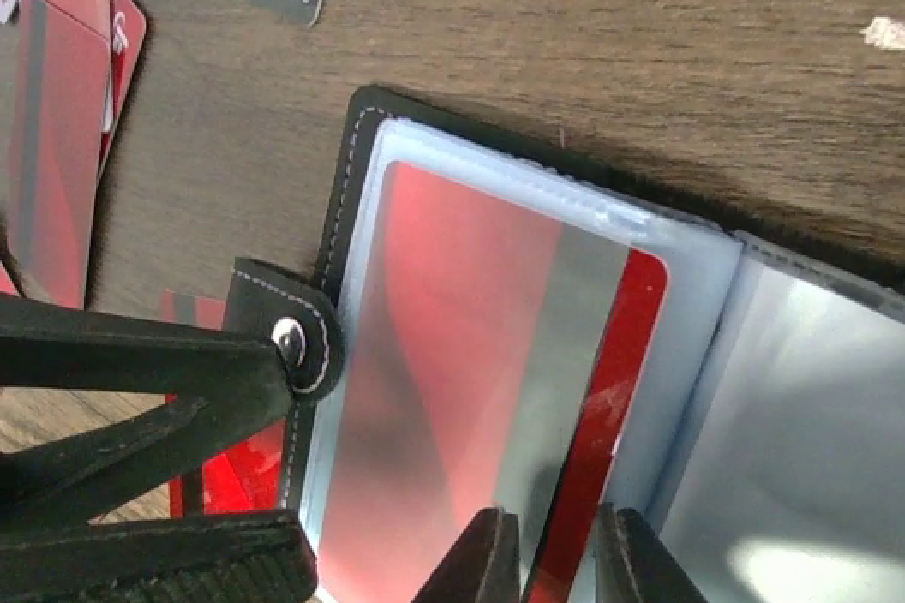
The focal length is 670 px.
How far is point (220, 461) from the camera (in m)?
0.170
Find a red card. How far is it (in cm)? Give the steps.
Position in the image: (55, 146)
Opposite edges: (44, 289), (66, 16)
Size in the image = sqrt((66 - 44)^2 + (289 - 16)^2) = 274 px
Physical size ≈ 8.7 cm
Depth = focal length * physical size / size in the image = 670 * 8.7 / 274 = 21.3 cm
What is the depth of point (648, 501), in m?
0.093
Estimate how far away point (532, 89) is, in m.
0.108
